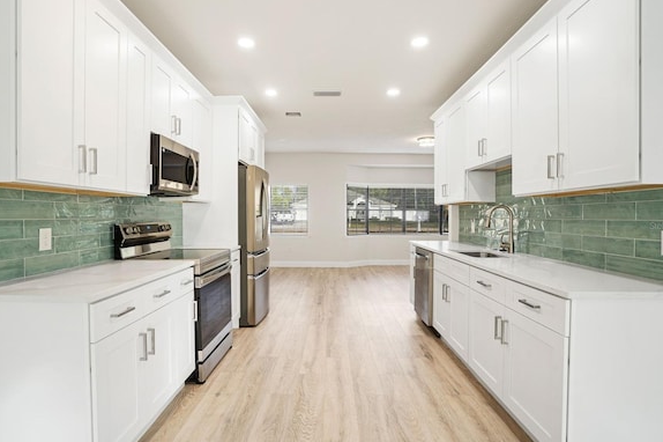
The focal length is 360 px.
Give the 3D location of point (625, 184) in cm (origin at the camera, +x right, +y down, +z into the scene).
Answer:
(133, -16, 166)

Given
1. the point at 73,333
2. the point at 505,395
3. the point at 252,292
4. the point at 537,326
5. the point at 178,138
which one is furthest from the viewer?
the point at 252,292

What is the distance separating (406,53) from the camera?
320 centimetres

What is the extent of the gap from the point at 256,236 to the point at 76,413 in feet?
8.56

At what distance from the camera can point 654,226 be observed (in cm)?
187

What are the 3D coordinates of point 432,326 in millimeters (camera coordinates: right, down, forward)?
(1044, 1099, 3724)

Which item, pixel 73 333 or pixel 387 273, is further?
pixel 387 273

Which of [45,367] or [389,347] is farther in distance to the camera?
[389,347]

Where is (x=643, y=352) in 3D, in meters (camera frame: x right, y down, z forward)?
(1.35, 0.57, 1.58)

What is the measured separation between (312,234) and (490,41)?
5.81 m

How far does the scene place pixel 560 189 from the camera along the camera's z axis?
2102 millimetres

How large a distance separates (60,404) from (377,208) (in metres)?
7.79

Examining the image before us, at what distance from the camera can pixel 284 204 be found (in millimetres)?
8351

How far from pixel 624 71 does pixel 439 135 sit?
106 inches

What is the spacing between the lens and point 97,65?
1.90 m

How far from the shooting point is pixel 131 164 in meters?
2.22

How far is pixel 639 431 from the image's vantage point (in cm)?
158

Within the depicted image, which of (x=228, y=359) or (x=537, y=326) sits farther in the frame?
(x=228, y=359)

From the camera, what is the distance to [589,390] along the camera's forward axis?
1582 millimetres

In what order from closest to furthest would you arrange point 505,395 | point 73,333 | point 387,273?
point 73,333, point 505,395, point 387,273

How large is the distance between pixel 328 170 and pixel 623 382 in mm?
7074

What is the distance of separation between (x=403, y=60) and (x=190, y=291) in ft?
8.90

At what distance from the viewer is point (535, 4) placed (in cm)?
250
